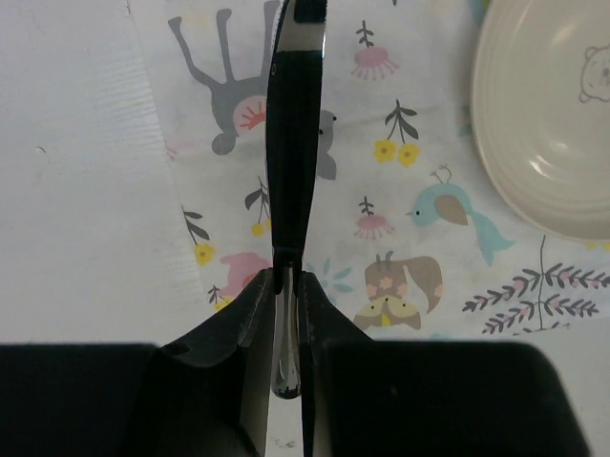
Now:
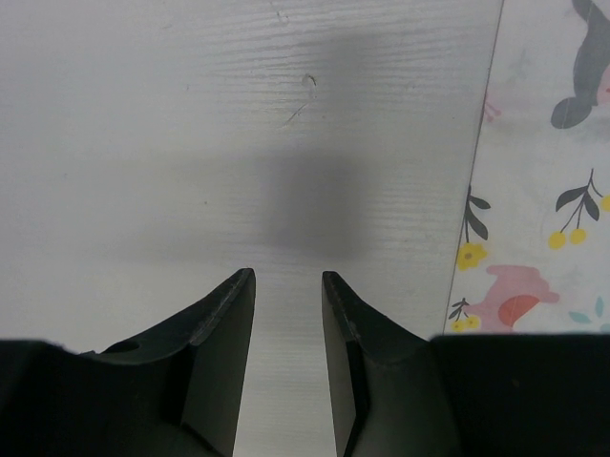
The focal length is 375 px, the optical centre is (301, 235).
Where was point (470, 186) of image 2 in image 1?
[181, 205]
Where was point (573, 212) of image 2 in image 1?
[260, 207]
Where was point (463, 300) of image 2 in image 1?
[213, 286]
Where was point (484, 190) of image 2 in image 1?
[192, 205]
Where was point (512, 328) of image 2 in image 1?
hidden
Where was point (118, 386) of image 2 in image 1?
on the gripper
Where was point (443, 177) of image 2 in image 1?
[161, 201]
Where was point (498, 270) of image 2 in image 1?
[228, 259]
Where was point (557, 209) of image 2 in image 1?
[248, 208]
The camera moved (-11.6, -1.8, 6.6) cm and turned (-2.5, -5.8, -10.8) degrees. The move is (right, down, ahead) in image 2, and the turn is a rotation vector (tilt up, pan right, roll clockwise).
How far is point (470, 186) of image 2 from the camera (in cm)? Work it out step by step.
Match in image 1: (181, 205)
Lens distortion: small
Corrected for the turn = (181, 205) rotated by (2.5, 5.8, 10.8) degrees = (230, 171)
Shift in x = 230 - 470 = -240 px
Pixels from centre = 230 - 301 = -71 px
Depth = (focal length * move right - pixels from centre * move ahead) / shift = (375 * (-11.6) - (-71) * 6.6) / (-240) = (-4350 - (-468.6)) / (-240) = -3881.4 / (-240) = 16.2 cm
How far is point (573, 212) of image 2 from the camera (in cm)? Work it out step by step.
Match in image 1: (260, 207)
Lens distortion: small
Corrected for the turn = (260, 207) rotated by (2.5, 5.8, 10.8) degrees = (305, 187)
Shift in x = 305 - 573 = -268 px
Pixels from centre = 305 - 301 = 4 px
Depth = (focal length * move right - pixels from centre * move ahead) / shift = (375 * (-11.6) - 4 * 6.6) / (-268) = (-4350 - 26.4) / (-268) = -4376.4 / (-268) = 16.3 cm
